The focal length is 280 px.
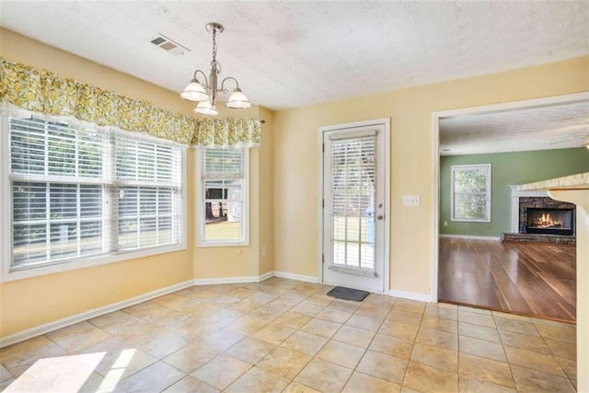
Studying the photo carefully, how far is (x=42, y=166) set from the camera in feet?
8.11

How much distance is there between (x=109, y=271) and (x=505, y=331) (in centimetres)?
383

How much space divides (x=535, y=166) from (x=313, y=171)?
6.54 m

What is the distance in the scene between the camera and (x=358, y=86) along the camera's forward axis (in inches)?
131

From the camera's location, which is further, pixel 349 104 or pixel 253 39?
pixel 349 104

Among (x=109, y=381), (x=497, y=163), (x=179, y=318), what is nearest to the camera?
(x=109, y=381)

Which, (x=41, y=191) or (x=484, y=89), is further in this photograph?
(x=484, y=89)

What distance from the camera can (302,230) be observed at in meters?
4.10

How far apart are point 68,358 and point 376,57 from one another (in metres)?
3.52

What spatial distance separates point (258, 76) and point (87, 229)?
7.58 ft

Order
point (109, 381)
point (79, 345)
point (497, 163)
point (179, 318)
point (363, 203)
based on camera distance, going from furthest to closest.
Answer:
1. point (497, 163)
2. point (363, 203)
3. point (179, 318)
4. point (79, 345)
5. point (109, 381)

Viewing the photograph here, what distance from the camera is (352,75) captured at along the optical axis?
9.93 feet

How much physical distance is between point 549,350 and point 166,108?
4373mm

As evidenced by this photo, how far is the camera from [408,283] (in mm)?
3377

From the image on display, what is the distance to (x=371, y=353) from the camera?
85.6 inches

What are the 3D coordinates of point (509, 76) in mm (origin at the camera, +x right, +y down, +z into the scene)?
(2183, -1216, 2891)

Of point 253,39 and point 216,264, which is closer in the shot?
point 253,39

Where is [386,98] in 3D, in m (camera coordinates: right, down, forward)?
(1.13, -1.20, 3.51)

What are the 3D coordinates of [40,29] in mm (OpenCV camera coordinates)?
(-2009, -1315, 2246)

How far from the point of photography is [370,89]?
3445 millimetres

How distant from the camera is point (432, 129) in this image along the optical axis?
10.7 ft

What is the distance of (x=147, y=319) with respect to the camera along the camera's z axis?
9.07 feet

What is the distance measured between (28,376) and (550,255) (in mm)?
7992
